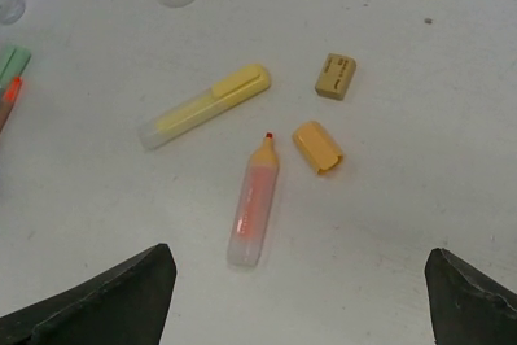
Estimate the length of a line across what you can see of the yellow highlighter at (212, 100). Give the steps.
Actual size ~ 12.0 cm
Edges: (140, 139), (267, 72)
Size in the image = sqrt((267 - 140)**2 + (139 - 72)**2) = 144 px
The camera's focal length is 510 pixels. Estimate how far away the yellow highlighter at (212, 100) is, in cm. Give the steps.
Distance from the camera = focal length * actual size / size in the image = 510 * 12.0 / 144 = 42.5 cm
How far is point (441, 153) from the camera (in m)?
0.364
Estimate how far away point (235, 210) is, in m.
0.390
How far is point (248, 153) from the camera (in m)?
0.403
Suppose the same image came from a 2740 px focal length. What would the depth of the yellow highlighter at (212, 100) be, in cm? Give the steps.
Distance from the camera = focal length * actual size / size in the image = 2740 * 12.0 / 144 = 228.3 cm
